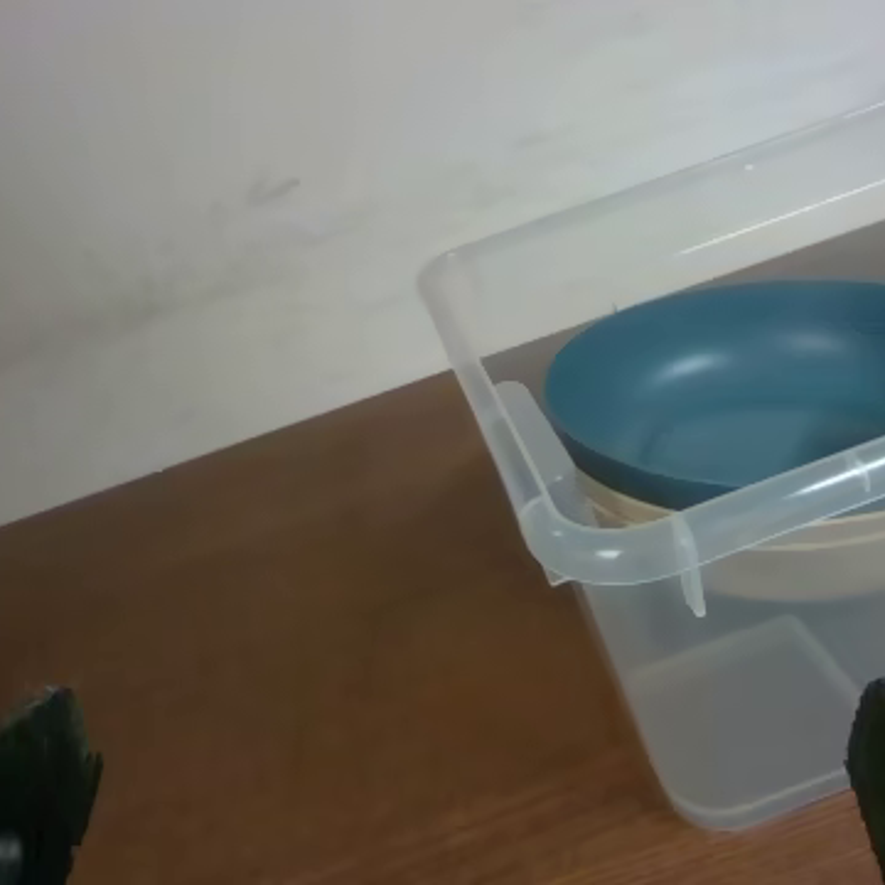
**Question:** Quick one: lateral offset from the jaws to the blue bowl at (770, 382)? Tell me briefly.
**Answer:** Should be 150 millimetres right.

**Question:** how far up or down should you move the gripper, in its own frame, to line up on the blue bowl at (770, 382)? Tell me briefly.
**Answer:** You'd move 80 millimetres down.

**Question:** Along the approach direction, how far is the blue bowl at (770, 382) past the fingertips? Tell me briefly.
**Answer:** Around 314 millimetres to go.

